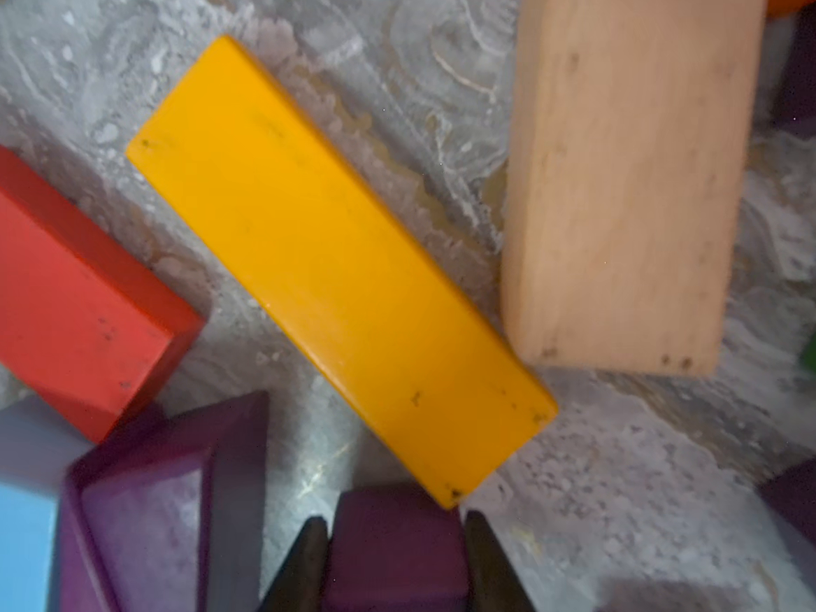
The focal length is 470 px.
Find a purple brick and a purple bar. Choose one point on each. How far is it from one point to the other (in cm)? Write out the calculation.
Purple brick: pixel (166, 494), depth ≈ 8.2 cm
Purple bar: pixel (394, 599), depth ≈ 7.4 cm
Gap across the image ≈ 4.1 cm
Depth gap = 8.2 - 7.4 = 0.8 cm
Distance = sqrt(gap across the image^2 + depth gap^2) = sqrt(4.1^2 + 0.8^2) = 4.2 cm
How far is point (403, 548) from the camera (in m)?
0.08
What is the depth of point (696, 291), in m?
0.07
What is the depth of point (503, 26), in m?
0.09
